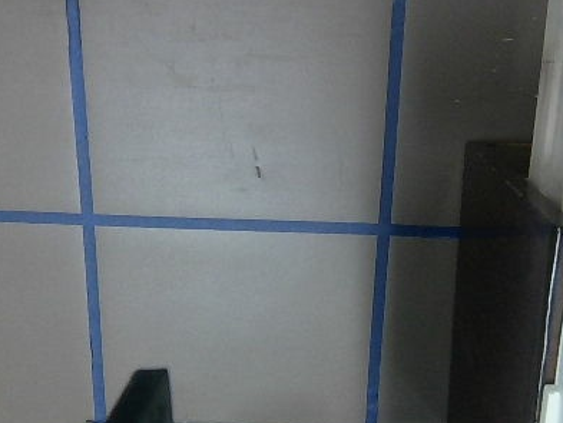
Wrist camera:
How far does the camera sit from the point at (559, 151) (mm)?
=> Roughly 348 mm from the viewpoint.
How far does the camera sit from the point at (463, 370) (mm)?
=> Roughly 509 mm from the viewpoint.
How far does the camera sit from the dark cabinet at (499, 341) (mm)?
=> Roughly 405 mm from the viewpoint.
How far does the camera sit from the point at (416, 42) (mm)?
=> Roughly 490 mm from the viewpoint.
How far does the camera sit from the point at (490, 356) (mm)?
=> Roughly 426 mm from the viewpoint.
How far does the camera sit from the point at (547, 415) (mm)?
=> Roughly 325 mm from the viewpoint.
